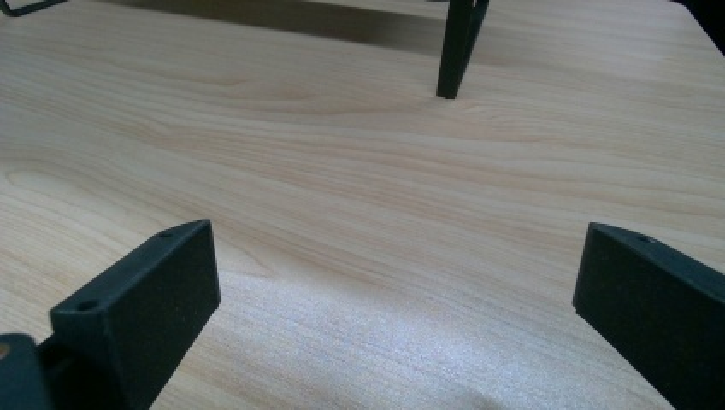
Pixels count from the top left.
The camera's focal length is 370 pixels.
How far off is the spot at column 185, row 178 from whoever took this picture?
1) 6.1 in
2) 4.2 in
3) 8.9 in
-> 3
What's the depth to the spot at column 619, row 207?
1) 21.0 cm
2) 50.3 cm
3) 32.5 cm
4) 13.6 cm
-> 1
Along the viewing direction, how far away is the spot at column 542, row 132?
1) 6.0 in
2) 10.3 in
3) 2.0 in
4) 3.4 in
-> 2
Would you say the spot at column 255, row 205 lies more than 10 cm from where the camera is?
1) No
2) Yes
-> 2
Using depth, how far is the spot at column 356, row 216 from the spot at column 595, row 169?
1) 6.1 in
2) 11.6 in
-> 1
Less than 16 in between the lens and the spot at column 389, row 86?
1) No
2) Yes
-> 2
